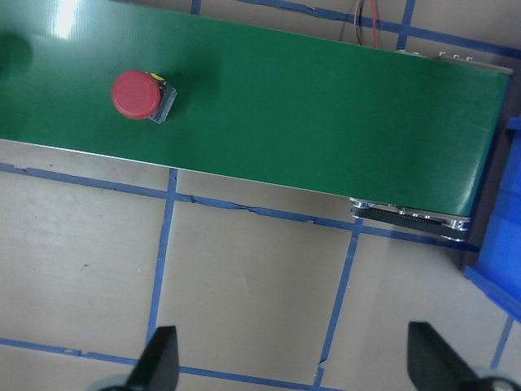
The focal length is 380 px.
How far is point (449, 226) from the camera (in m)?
0.414
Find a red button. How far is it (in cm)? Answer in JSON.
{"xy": [136, 97], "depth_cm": 32.8}
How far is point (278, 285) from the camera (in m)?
0.497
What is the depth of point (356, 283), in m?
0.498
